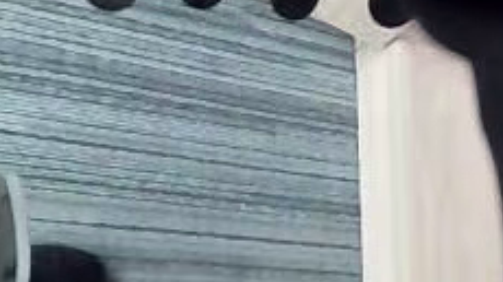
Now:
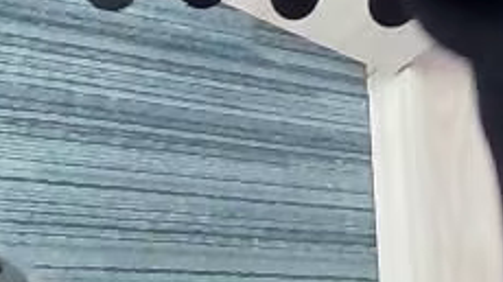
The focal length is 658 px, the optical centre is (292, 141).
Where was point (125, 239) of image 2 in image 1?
[113, 196]
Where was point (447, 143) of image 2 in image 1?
[432, 115]
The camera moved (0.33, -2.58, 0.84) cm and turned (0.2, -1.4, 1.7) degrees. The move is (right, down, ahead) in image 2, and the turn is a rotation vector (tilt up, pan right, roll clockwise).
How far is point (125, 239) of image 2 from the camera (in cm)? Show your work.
Match in image 1: (113, 196)
Lens distortion: small
With the camera's turn undone = (113, 196) rotated by (-0.2, 1.4, -1.7) degrees = (132, 203)
Parallax in y = 203 − 239 = -36 px
Pixels from centre = 203 − 141 = 62 px
Depth = (focal length × move down − pixels from centre × move ahead) ÷ parallax = (658 × (-2.58) − 62 × 0.84) ÷ (-36) = (-1697.64 − 52.08) ÷ (-36) = -1749.72 ÷ (-36) = 48.6 cm
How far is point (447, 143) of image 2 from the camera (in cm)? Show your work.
Match in image 1: (432, 115)
Lens distortion: small
With the camera's turn undone = (432, 115) rotated by (-0.2, 1.4, -1.7) degrees = (448, 113)
Parallax in y = 113 − 143 = -30 px
Pixels from centre = 113 − 141 = -28 px
Depth = (focal length × move down − pixels from centre × move ahead) ÷ parallax = (658 × (-2.58) − (-28) × 0.84) ÷ (-30) = (-1697.64 − (-23.52)) ÷ (-30) = -1674.12 ÷ (-30) = 55.8 cm
